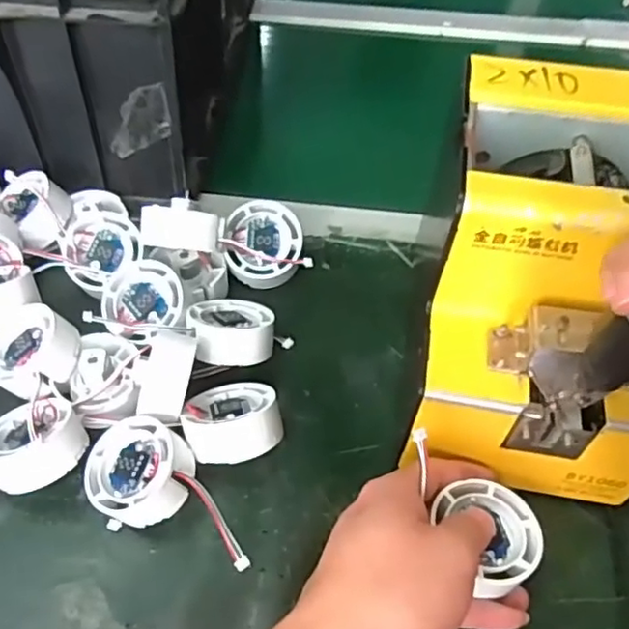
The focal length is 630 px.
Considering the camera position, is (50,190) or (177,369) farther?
(50,190)

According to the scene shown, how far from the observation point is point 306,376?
1.294ft

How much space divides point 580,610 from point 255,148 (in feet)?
1.971

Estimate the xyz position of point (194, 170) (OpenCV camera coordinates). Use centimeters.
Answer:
(-9.6, -11.2, 51.7)

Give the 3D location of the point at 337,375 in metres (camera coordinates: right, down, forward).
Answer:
(0.014, 0.039, 0.399)

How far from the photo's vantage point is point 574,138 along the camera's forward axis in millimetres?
352

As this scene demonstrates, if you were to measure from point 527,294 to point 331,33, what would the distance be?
505 mm

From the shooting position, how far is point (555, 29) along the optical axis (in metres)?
0.745

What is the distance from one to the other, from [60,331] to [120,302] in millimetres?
45

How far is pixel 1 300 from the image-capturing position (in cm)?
39.1

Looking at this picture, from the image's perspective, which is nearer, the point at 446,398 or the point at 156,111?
the point at 446,398

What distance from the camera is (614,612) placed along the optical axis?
314 millimetres

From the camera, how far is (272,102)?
752 millimetres

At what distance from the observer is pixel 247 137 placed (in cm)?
75.8

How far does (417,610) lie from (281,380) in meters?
0.191

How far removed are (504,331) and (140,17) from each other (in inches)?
10.84

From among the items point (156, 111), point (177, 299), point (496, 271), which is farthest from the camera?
point (156, 111)

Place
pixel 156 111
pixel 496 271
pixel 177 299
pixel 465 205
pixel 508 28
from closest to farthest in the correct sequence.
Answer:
pixel 465 205
pixel 496 271
pixel 177 299
pixel 156 111
pixel 508 28

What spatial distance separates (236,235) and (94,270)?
98 mm

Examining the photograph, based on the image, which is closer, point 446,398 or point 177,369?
point 446,398

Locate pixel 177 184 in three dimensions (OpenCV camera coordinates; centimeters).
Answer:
(-10.2, -9.4, 47.7)

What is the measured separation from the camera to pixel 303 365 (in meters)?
0.400

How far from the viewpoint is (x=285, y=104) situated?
2.475ft
